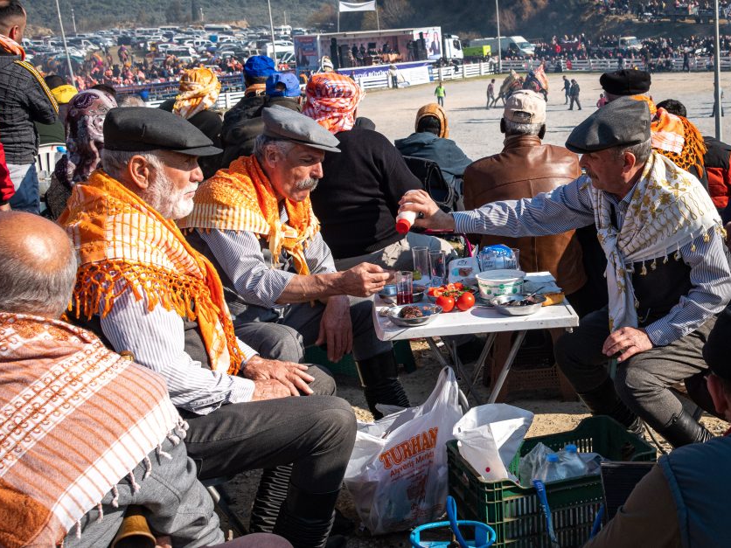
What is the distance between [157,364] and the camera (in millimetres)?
2754

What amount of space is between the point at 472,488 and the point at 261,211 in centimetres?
170

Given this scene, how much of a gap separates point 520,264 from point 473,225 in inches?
26.2

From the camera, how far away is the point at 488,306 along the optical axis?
367cm

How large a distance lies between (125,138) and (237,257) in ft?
3.16

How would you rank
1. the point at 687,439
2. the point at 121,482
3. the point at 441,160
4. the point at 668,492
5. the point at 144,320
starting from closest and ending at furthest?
the point at 668,492 → the point at 121,482 → the point at 144,320 → the point at 687,439 → the point at 441,160

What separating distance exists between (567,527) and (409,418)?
862 millimetres

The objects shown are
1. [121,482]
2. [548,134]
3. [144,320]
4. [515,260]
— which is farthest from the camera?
[548,134]

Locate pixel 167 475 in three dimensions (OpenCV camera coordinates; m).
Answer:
(-0.56, 0.58, 2.26)

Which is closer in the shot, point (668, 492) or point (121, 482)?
point (668, 492)

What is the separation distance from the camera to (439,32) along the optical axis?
61689mm

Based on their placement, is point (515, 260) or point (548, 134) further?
point (548, 134)

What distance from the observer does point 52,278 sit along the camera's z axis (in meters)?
2.11

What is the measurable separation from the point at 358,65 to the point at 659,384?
54650 mm

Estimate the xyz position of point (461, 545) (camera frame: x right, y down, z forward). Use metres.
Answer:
(0.35, 1.00, 2.90)

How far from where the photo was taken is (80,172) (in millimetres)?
5628

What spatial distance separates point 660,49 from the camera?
48239 mm

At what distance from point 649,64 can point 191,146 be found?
47.1 m

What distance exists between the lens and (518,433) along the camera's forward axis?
123 inches

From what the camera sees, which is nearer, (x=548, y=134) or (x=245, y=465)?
(x=245, y=465)

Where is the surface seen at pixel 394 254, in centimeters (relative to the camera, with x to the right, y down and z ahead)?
(19, -12, 501)

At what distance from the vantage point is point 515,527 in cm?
303

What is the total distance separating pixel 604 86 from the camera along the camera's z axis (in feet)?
19.6
